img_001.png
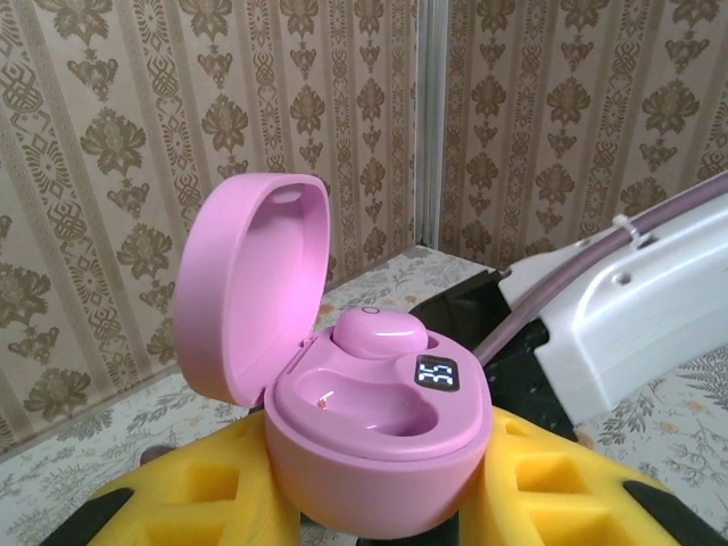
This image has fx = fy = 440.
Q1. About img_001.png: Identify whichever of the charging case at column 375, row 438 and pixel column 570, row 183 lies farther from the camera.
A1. Pixel column 570, row 183, I'd say.

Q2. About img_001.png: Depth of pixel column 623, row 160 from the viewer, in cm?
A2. Estimated at 67.2cm.

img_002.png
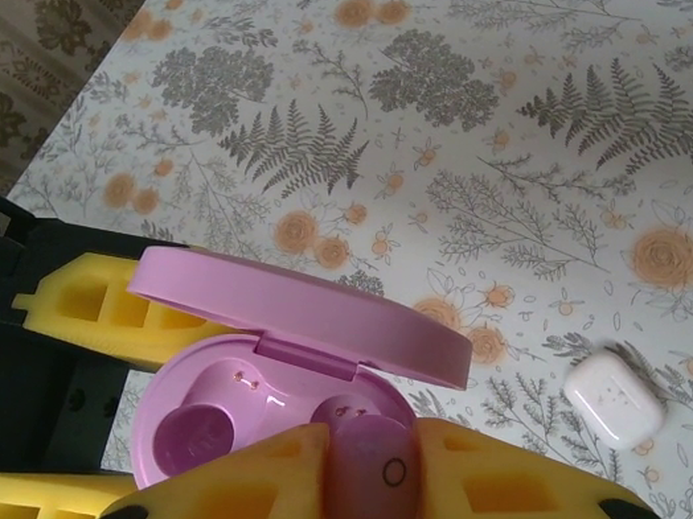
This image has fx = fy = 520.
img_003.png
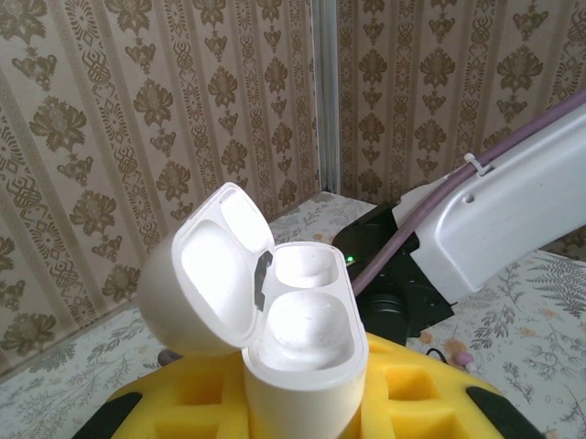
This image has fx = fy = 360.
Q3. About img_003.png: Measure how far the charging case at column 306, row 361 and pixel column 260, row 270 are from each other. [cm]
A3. Around 2.6cm, point to point.

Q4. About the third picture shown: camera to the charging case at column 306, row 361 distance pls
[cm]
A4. Roughly 6.1cm.

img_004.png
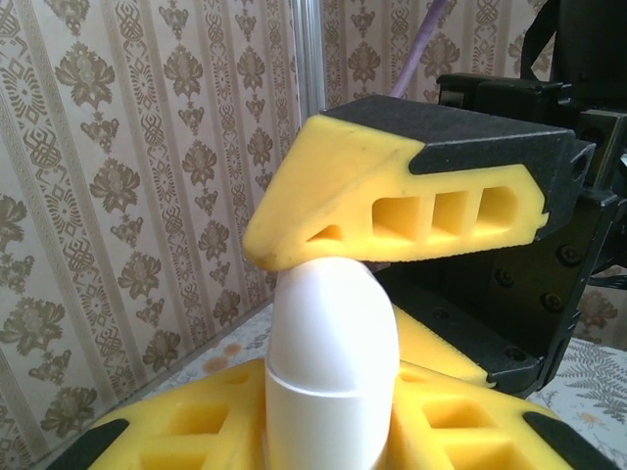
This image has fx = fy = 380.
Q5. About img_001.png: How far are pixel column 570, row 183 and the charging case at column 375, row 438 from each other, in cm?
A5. 77.7cm

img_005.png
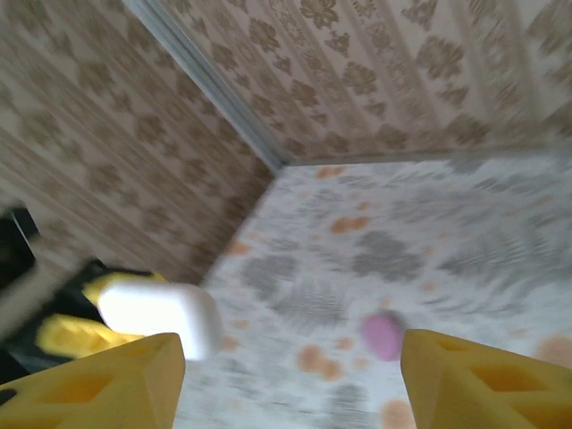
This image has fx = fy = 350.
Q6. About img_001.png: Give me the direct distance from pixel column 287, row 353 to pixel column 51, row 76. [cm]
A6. 50.2cm

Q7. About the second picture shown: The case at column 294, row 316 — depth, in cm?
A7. It's about 7.2cm away.

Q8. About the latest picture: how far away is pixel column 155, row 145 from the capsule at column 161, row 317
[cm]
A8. Looks like 67.1cm.

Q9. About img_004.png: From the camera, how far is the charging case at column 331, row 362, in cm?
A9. Close to 5.3cm.

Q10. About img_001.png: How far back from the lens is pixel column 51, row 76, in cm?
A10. I'd estimate 43.8cm.

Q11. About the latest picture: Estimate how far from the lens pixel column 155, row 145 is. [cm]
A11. 75.8cm or so.

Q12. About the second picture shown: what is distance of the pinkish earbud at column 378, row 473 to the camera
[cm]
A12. Roughly 8.0cm.

